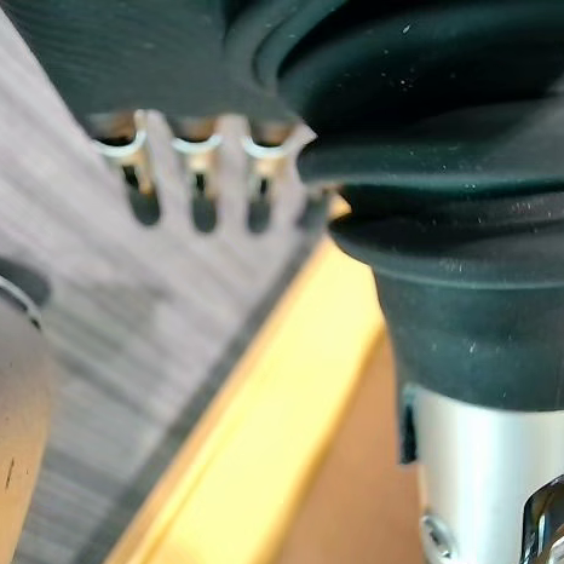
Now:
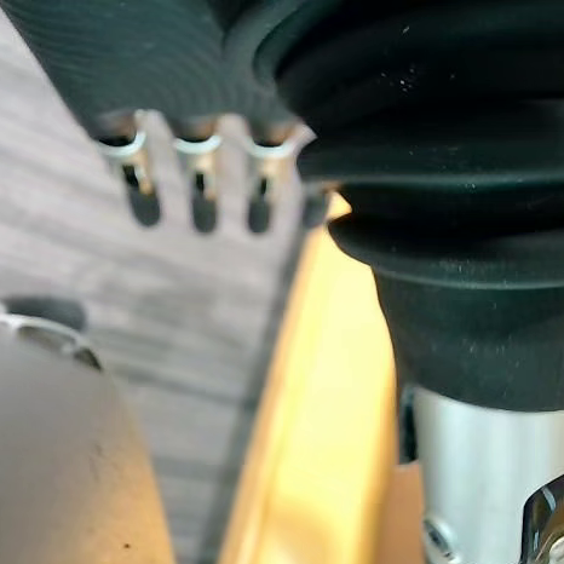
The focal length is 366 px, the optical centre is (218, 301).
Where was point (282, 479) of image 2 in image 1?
[186, 511]
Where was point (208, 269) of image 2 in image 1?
[184, 290]
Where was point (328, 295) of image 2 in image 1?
[283, 351]
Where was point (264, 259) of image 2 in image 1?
[237, 298]
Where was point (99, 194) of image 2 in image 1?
[107, 186]
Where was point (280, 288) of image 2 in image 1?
[242, 330]
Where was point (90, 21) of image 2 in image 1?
on the gripper
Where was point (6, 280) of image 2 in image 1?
out of view
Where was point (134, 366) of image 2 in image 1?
[81, 357]
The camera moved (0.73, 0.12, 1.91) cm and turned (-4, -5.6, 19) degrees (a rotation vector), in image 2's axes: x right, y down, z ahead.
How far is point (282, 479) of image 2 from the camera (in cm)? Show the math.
Match in image 1: (186, 511)
Lens distortion: small
With the camera's turn undone = (186, 511) rotated by (4, 5.6, -19) degrees = (285, 473)
Shift in y = 473 - 479 = -6 px, too small to triangulate
Depth by eye ≈ 43.0 cm
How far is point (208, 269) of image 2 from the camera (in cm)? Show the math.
Match in image 1: (184, 290)
Lens distortion: small
With the camera's turn undone = (184, 290) rotated by (4, 5.6, -19) degrees = (213, 271)
Shift in x = 213 - 208 = 5 px, too small to triangulate
Depth by eye ≈ 63.3 cm
